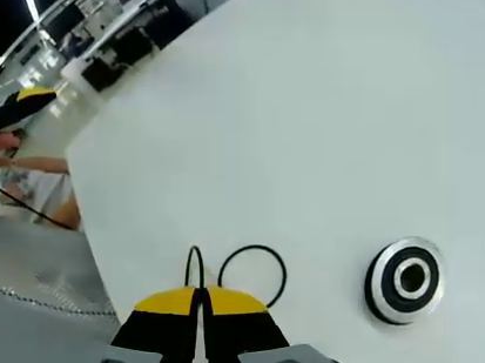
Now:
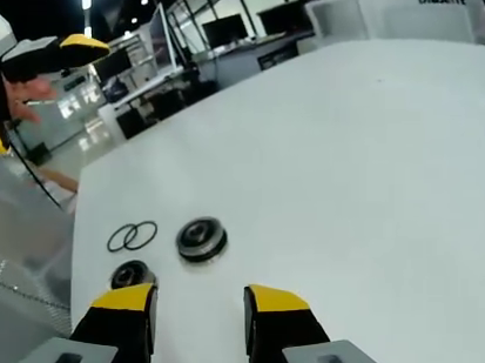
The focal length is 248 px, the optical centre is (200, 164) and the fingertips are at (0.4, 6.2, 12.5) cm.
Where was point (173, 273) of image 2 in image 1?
[382, 353]
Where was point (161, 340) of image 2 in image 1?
out of view
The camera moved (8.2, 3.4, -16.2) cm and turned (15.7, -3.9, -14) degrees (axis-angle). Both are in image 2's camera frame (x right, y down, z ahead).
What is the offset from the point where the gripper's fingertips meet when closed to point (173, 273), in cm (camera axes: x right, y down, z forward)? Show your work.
Match in image 1: (382, 353)
Lens distortion: too large to triangulate
Depth by eye ~ 19.6 cm
Right of the camera ~ -2.3 cm
Down from the camera ~ 9.2 cm
Offset = (right, down, depth) - fingertips = (-2.3, 9.2, 19.6) - (0.4, 6.2, 12.5) = (-2.7, 3.0, 7.1) cm
If I closed now, would that point be between the fingertips? no
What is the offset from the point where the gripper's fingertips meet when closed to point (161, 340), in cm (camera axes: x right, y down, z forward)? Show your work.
Match in image 1: out of view, so can't triangulate
Depth by eye ~ 14.0 cm
Right of the camera ~ -2.7 cm
Down from the camera ~ 12.2 cm
Offset = (right, down, depth) - fingertips = (-2.7, 12.2, 14.0) - (0.4, 6.2, 12.5) = (-3.1, 6.0, 1.5) cm
If I closed now, would that point be between the fingertips? no
